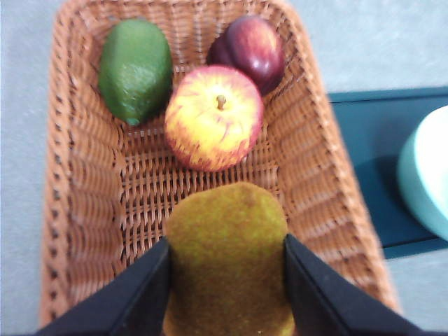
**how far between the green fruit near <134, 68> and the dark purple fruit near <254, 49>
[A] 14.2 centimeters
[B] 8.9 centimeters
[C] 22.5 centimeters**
[B]

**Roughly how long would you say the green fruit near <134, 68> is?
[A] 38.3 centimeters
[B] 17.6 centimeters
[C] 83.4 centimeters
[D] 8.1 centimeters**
[D]

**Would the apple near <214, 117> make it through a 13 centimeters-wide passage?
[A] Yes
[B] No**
[A]

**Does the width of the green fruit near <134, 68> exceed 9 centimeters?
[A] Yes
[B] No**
[B]

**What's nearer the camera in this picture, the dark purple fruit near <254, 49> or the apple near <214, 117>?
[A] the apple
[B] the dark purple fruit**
[A]

